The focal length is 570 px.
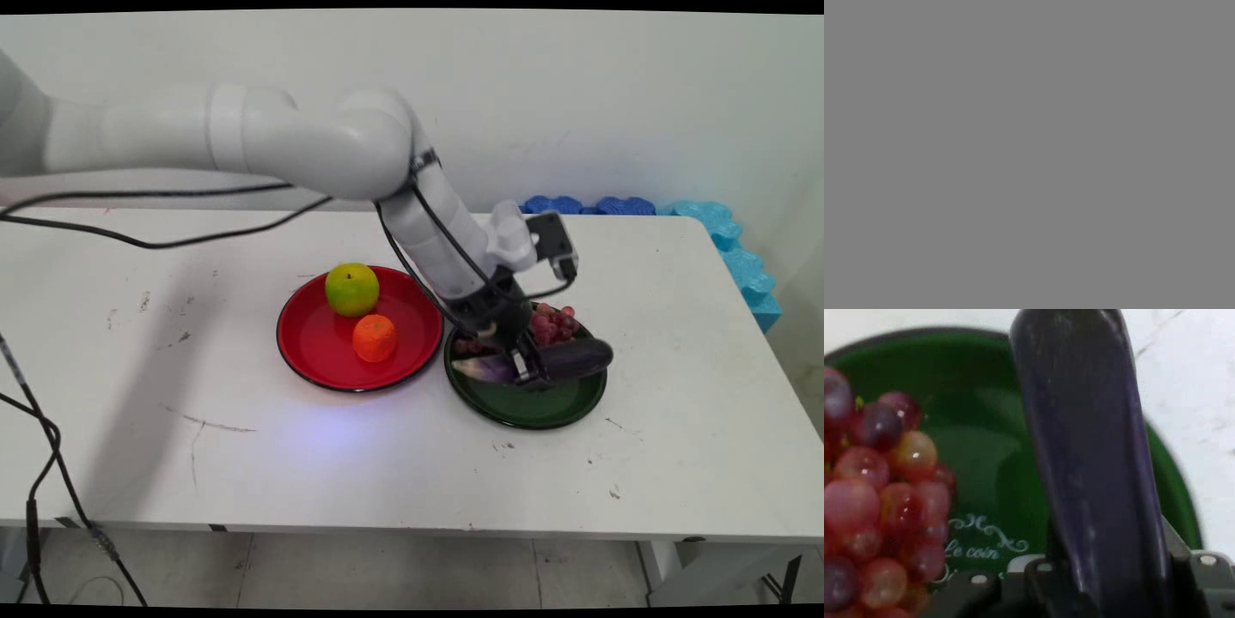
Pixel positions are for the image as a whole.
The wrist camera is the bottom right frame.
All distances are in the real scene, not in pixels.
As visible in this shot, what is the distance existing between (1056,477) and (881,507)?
8.7cm

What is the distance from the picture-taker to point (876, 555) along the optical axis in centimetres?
21.7

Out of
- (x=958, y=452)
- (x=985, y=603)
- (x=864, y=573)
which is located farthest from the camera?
(x=958, y=452)

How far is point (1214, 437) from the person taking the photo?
11.06 inches

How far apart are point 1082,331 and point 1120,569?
0.067m

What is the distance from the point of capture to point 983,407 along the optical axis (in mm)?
267

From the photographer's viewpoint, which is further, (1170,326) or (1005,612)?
(1170,326)

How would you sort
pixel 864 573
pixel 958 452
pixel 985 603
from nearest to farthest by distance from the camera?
1. pixel 985 603
2. pixel 864 573
3. pixel 958 452

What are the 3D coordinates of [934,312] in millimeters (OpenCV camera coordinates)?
(-46, -74, 281)

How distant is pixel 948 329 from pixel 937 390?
28 mm

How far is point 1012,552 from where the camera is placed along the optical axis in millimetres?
264

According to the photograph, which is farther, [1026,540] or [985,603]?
[1026,540]

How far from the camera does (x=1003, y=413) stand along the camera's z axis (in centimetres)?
26.7

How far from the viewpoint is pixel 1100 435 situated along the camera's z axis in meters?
0.160

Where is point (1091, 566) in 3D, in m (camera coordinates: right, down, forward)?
(0.017, 0.028, 0.155)

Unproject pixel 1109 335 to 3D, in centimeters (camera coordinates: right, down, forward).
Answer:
(2.3, -3.6, 16.3)

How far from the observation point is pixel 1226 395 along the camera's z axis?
0.285 meters

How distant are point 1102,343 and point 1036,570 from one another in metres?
0.066

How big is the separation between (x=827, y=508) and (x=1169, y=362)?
0.176 meters

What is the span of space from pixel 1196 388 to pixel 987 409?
0.338 ft

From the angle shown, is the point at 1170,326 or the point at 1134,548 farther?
the point at 1170,326

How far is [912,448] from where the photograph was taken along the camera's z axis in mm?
237

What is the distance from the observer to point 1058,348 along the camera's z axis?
0.531 feet
